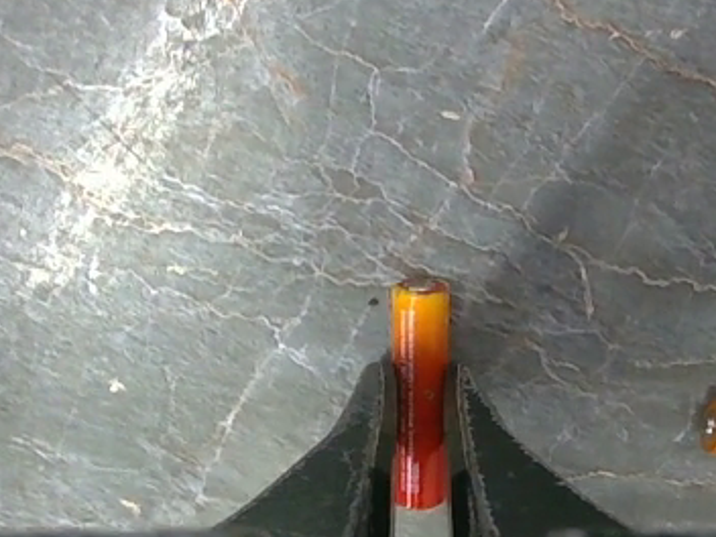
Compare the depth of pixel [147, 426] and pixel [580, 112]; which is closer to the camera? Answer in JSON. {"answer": "pixel [580, 112]"}
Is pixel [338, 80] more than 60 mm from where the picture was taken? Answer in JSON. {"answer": true}
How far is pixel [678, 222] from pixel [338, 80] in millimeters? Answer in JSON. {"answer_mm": 66}
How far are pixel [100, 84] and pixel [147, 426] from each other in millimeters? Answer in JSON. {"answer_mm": 66}
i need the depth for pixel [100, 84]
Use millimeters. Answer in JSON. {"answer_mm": 146}
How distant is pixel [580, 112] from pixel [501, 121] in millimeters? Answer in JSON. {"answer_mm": 14}
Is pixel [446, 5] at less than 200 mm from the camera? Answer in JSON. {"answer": true}
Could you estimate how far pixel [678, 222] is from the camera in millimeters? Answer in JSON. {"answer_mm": 140}
